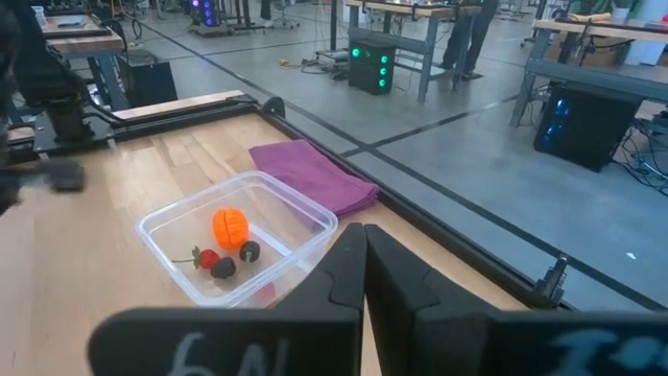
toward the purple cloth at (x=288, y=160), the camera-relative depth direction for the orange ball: farther
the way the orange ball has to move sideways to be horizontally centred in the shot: right.
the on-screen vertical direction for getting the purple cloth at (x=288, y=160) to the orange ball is down
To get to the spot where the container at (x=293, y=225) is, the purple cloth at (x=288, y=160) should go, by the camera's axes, 3 cm to the right, 10 cm down and 14 cm back.
